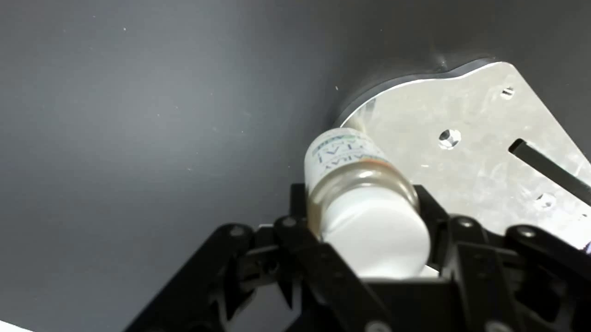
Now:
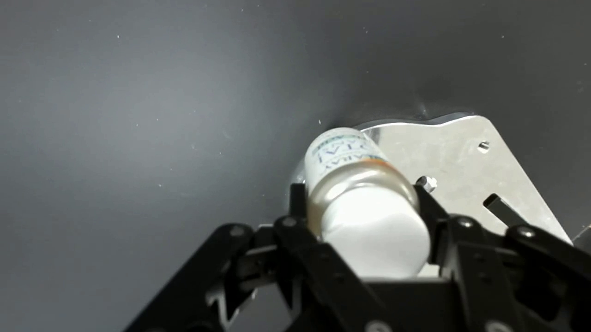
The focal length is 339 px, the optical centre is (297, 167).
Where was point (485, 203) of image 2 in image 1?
[510, 148]
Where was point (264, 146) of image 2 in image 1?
[283, 119]
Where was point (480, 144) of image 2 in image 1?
[503, 90]
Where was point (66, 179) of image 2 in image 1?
[101, 174]
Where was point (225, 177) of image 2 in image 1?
[250, 154]
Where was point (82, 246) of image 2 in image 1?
[127, 232]
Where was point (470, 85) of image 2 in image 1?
[490, 29]
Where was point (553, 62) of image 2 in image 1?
out of view
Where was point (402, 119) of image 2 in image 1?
[420, 74]
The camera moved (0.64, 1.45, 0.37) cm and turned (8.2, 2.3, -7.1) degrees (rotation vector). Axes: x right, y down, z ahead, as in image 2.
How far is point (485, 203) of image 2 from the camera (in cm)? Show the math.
Match in image 1: (510, 148)
Lens distortion: small
With the camera's turn undone = (510, 148) rotated by (-8.2, -2.3, 7.1) degrees = (491, 222)
Shift in y = 222 − 203 = 19 px
Pixels from centre = 222 − 167 = 55 px
Depth = (focal length × move down − pixels from centre × move ahead) ÷ shift = (339 × 1.45 − 55 × 0.37) ÷ 19 = (491.55 − 20.35) ÷ 19 = 471.2 ÷ 19 = 24.8 cm
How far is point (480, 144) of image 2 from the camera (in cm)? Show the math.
Match in image 1: (503, 90)
Lens distortion: small
With the camera's turn undone = (503, 90) rotated by (-8.2, -2.3, 7.1) degrees = (486, 165)
Shift in y = 165 − 144 = 21 px
Pixels from centre = 165 − 167 = -2 px
Depth = (focal length × move down − pixels from centre × move ahead) ÷ shift = (339 × 1.45 − (-2) × 0.37) ÷ 21 = (491.55 − (-0.74)) ÷ 21 = 492.29 ÷ 21 = 23.4 cm
